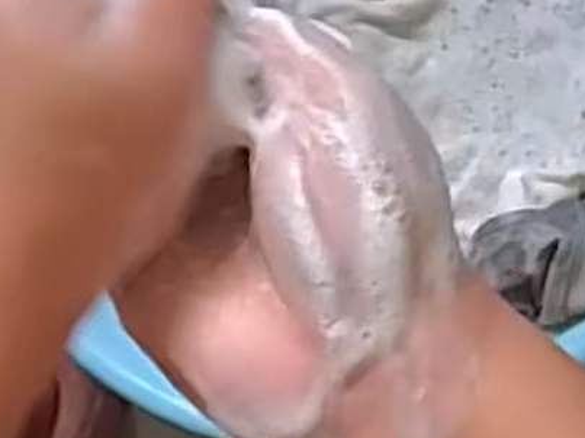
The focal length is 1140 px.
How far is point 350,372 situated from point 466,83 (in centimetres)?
30.9

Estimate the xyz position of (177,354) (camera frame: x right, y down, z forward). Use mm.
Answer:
(-25, 30, 276)

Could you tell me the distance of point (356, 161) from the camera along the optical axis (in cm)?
25.1

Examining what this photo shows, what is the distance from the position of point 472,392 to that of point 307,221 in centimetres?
5.1

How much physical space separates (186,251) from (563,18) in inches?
11.72

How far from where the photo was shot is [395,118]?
0.261 meters

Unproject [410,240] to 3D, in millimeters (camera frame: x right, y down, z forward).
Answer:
(25, 5, 249)

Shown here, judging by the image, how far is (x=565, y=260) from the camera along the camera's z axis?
46.2 centimetres

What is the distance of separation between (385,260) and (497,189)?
29.3cm

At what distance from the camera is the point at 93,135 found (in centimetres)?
25.0

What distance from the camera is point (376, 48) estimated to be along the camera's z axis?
535 mm

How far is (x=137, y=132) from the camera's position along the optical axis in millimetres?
254

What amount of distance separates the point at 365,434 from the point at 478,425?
1.02 inches

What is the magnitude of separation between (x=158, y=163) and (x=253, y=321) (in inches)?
1.59

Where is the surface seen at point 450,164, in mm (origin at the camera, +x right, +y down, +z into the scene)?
(74, -25, 538)

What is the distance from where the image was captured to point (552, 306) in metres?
0.470

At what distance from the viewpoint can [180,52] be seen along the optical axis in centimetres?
25.9

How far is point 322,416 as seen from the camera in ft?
0.841
